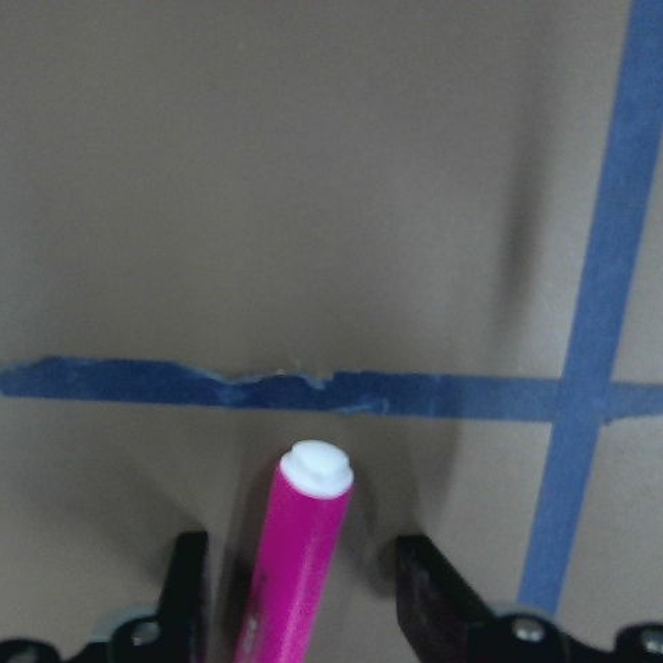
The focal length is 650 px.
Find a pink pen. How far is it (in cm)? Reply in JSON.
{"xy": [304, 556], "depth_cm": 13.6}
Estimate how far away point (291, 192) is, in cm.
12.4
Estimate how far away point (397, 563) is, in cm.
15.0
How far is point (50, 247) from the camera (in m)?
0.129
